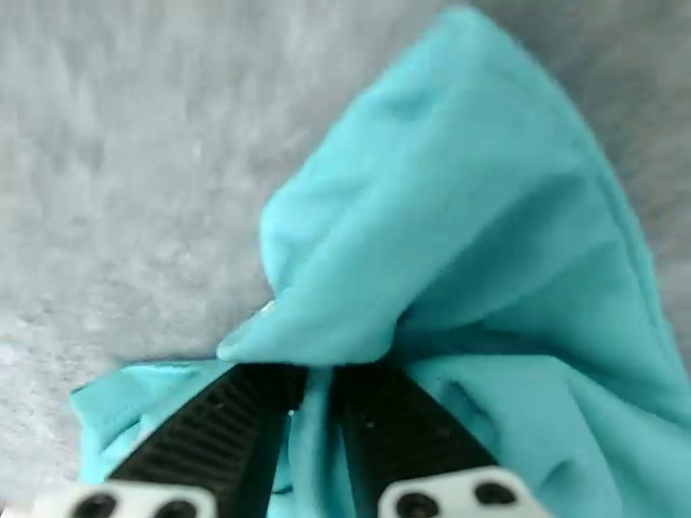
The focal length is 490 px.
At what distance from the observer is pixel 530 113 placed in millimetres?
72

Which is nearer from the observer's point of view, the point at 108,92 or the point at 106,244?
the point at 108,92

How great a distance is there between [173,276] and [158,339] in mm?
31

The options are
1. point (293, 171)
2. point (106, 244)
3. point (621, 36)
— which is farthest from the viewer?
point (106, 244)

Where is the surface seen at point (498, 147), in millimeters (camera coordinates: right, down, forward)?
(25, -16, 74)

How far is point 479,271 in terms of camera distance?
9.3 cm

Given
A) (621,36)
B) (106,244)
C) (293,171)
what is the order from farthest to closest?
(106,244)
(293,171)
(621,36)

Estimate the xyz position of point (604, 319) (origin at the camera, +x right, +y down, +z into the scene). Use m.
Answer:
(0.051, 0.012, 0.094)

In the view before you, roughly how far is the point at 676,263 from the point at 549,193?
0.037 metres

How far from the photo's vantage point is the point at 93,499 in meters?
0.072

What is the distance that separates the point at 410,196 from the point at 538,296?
3.6 centimetres

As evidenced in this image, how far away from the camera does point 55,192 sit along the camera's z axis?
3.96 inches

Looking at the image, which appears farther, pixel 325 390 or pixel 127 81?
pixel 325 390

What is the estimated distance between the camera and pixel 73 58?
0.079 m

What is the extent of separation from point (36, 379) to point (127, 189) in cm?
10.8

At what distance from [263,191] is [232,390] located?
4.3cm

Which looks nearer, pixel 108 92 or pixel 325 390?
pixel 108 92

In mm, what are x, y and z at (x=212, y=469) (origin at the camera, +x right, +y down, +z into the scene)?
(-20, 36, 82)

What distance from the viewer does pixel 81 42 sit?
0.252ft

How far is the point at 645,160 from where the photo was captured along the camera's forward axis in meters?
0.081

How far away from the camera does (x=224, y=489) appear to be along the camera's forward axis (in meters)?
0.079

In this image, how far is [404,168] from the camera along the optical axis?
0.254 feet

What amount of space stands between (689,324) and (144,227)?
4.77 inches
